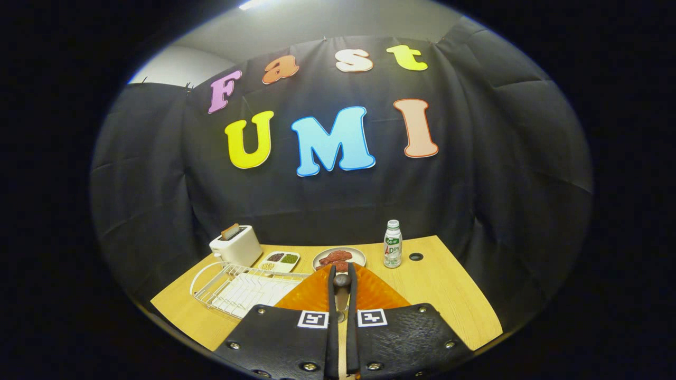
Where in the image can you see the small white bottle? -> (x=392, y=243)
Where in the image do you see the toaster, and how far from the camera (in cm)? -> (x=235, y=244), 56.6 cm
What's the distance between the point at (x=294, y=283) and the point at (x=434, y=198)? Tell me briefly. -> The distance from the point at (x=294, y=283) to the point at (x=434, y=198) is 68.7 cm.
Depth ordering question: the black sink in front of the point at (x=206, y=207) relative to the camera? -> I can't find the black sink in this picture.
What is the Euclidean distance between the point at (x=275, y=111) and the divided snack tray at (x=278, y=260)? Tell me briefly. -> From the point at (x=275, y=111) to the divided snack tray at (x=278, y=260) it is 79.1 cm.
